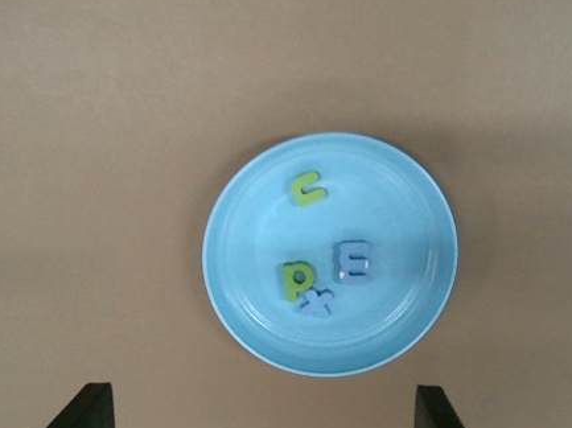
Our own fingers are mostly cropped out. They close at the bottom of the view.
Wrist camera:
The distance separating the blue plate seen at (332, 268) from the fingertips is 26 cm.
